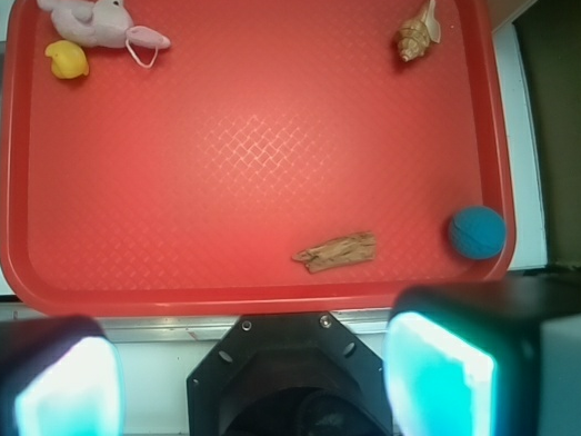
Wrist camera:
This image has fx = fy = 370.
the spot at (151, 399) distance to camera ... 32.2 centimetres
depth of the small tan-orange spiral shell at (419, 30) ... 33.9 centimetres
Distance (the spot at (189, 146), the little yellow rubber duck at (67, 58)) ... 13.9 centimetres
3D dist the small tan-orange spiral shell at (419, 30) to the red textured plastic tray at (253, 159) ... 19.5 centimetres
